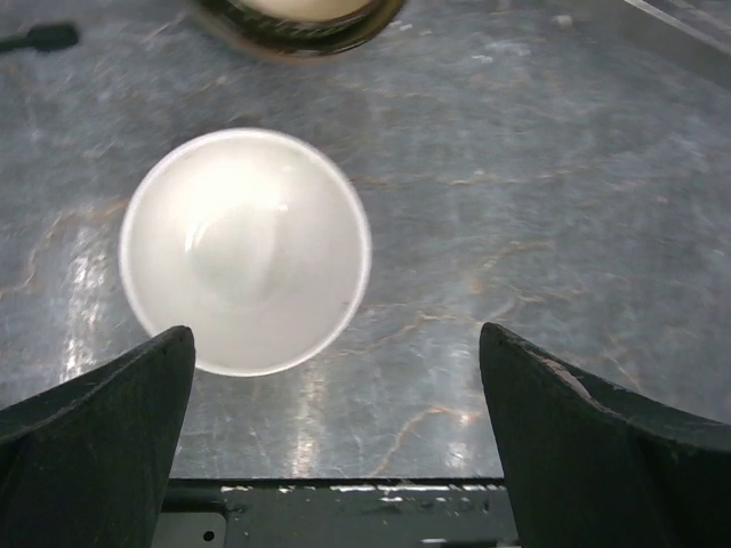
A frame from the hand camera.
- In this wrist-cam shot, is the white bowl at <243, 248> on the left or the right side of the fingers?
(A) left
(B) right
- A
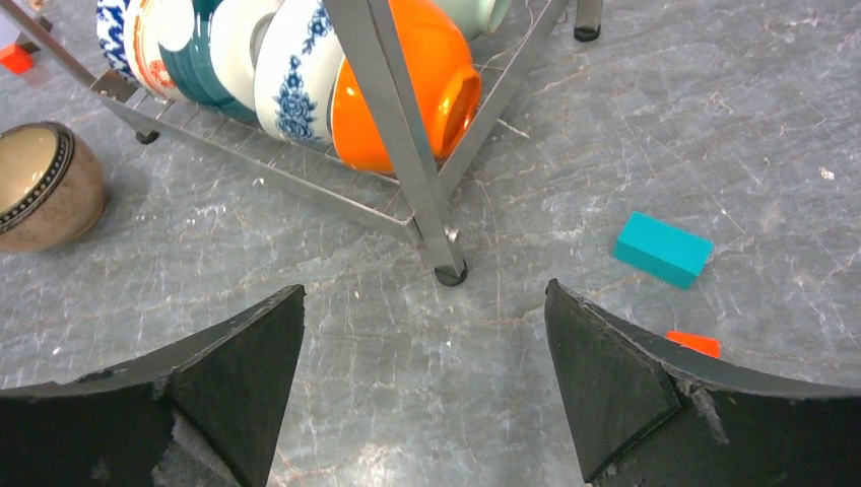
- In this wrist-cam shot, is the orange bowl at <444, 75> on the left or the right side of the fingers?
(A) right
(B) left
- A
